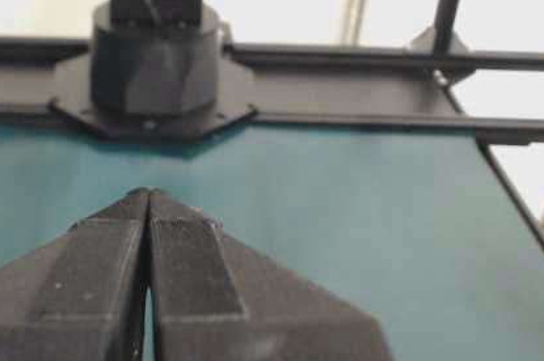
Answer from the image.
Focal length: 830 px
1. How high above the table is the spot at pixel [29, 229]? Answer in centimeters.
Its height is 0.0 cm.
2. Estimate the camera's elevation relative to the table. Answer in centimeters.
The camera is at 37.9 cm.
